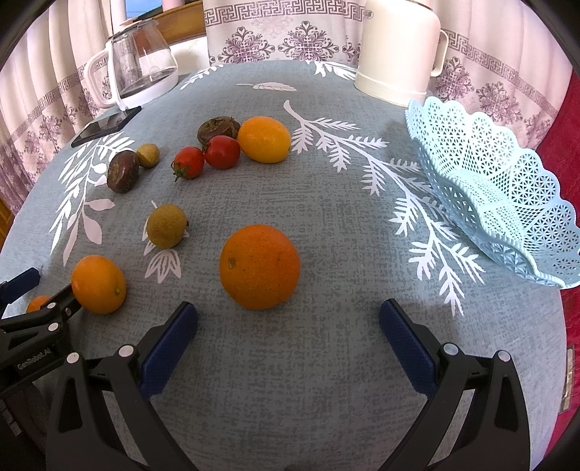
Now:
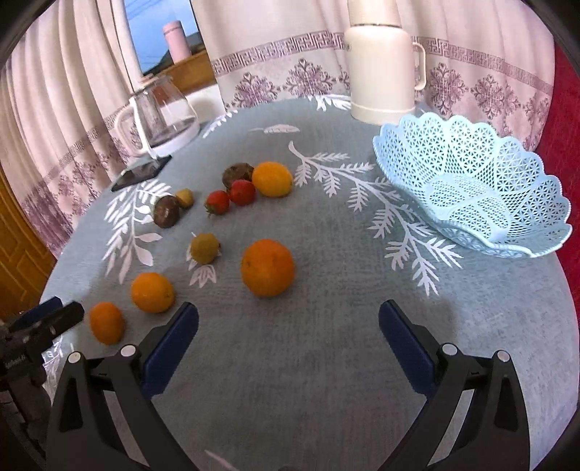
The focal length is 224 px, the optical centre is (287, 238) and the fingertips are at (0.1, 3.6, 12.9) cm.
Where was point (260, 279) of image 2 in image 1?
[250, 286]
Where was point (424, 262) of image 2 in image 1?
[451, 272]
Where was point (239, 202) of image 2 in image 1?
[217, 164]
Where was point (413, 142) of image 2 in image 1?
[435, 128]
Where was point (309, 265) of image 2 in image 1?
[314, 264]
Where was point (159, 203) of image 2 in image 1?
[116, 160]
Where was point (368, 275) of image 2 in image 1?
[390, 285]
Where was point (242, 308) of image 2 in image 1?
[220, 322]
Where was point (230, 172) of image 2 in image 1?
[209, 125]
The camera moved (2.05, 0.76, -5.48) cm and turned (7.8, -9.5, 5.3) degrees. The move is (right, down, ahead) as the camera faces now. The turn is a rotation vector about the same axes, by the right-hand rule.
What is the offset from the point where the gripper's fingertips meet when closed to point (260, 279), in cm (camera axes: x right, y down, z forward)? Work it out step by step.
Same point in image 1: (250, 286)
Lens distortion: small
Without the rotation = (250, 286) rotated by (-7.8, 9.5, -5.3) degrees = (293, 320)
Shift in y = 320 - 279 = 41 px
Pixels from centre = 320 - 238 = 82 px
Depth = (focal length × move down - pixels from centre × move ahead) / shift = (224 × 0.76 - 82 × (-5.48)) / 41 = (170.24 - (-449.36)) / 41 = 619.6 / 41 = 15.1 cm
Right of the camera = (x - centre x) × depth / focal length = (260 - 287) × 15.1 / 224 = -1.8 cm
Down from the camera = (y - centre y) × depth / focal length = (279 - 238) × 15.1 / 224 = 2.8 cm
From the fingertips = (right, down, depth) - fingertips = (-1.8, 2.8, 15.1) - (0.1, 3.6, 12.9) = (-1.9, -0.8, 2.2) cm
Between the fingers? no
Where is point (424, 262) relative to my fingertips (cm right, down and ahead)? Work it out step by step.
Same point in image 1: (451, 272)
Lens distortion: too large to triangulate
Estimated depth ≈ 14.8 cm
Right of the camera ≈ 10.5 cm
Down from the camera ≈ 1.8 cm
From the fingertips = (right, down, depth) - fingertips = (10.5, 1.8, 14.8) - (0.1, 3.6, 12.9) = (10.4, -1.8, 1.9) cm
Between the fingers? no
